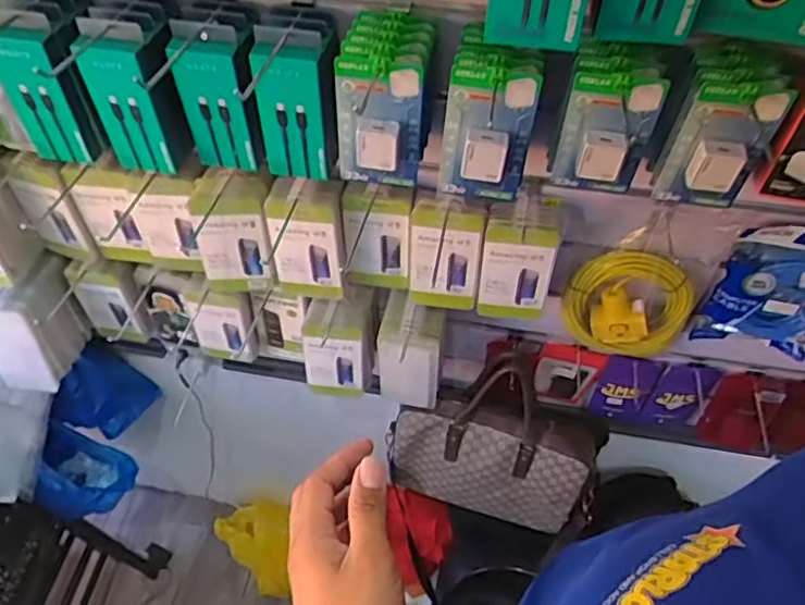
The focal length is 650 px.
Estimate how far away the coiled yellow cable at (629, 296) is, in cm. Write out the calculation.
Opposite edges: (562, 301), (696, 301)
Real span ~ 18.7 cm
Apparent span = 696 - 562 = 134 px
Distance from the camera = focal length * real span / apparent span = 650 * 18.7 / 134 = 90.7 cm
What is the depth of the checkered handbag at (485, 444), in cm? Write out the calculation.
Opposite edges: (398, 411), (593, 478)
Real span ~ 37.3 cm
Apparent span = sqrt((593 - 398)**2 + (478 - 411)**2) = 206 px
Distance from the camera = focal length * real span / apparent span = 650 * 37.3 / 206 = 117.7 cm
